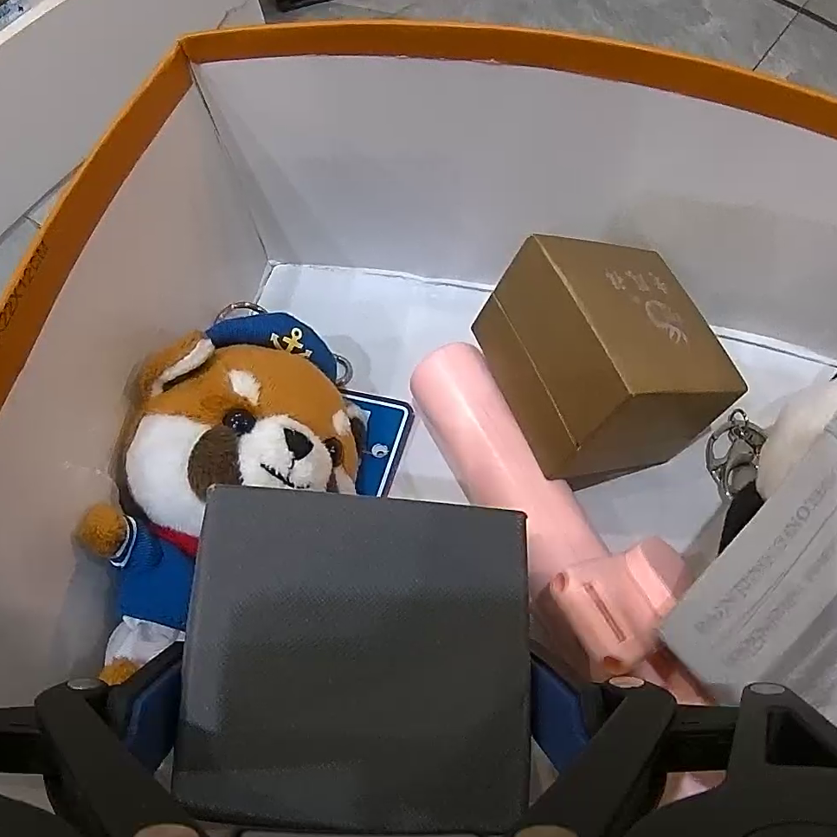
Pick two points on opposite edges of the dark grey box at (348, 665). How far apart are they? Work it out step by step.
Actual size ≈ 6.8 cm
Opposite edges: (182, 653), (529, 678)
Size in pixels = sqrt((529 - 182)^2 + (678 - 653)^2) = 348 px
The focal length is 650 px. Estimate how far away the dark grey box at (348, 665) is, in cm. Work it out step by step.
Depth = focal length * actual size / size in pixels = 650 * 6.8 / 348 = 12.7 cm
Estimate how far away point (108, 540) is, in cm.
15.9
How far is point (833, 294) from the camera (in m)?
0.169
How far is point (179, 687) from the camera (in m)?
0.121
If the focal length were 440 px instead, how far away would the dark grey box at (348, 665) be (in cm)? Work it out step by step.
Depth = focal length * actual size / size in pixels = 440 * 6.8 / 348 = 8.6 cm
